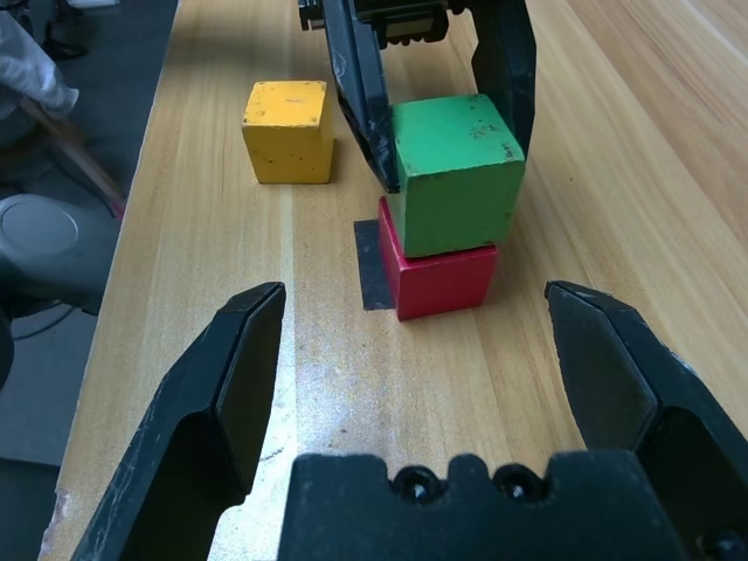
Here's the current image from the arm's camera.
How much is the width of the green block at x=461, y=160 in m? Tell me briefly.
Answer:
Just about 0.041 metres.
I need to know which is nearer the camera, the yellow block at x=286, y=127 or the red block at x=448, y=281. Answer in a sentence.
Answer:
The red block sits closer.
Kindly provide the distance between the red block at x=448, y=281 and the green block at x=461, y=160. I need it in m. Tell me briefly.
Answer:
~0.056 metres
